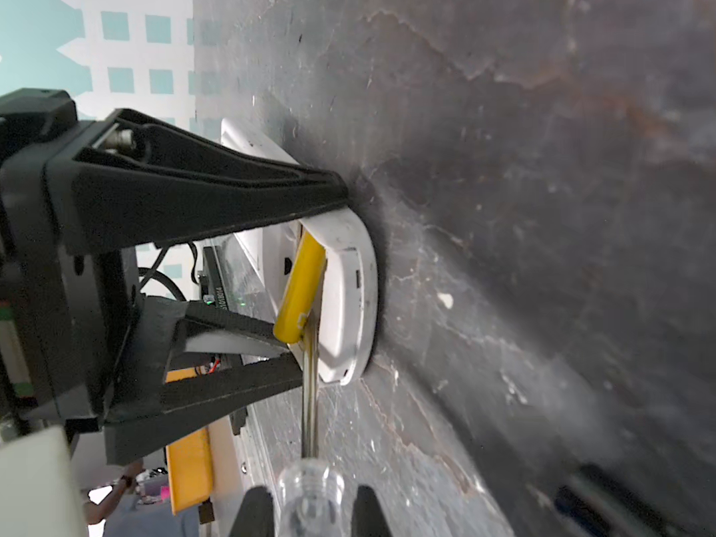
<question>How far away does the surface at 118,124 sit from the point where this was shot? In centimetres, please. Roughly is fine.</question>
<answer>It's roughly 13 cm from the lens.</answer>
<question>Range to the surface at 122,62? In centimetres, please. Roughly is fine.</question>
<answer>About 55 cm from the camera.</answer>
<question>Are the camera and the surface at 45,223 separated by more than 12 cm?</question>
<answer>No</answer>
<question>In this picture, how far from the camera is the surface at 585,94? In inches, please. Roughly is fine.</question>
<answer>It's 3 in away.</answer>
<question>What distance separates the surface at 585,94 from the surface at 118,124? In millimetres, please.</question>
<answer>Roughly 123 mm in a straight line.</answer>
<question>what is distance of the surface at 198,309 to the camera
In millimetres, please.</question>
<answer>Close to 178 mm.</answer>
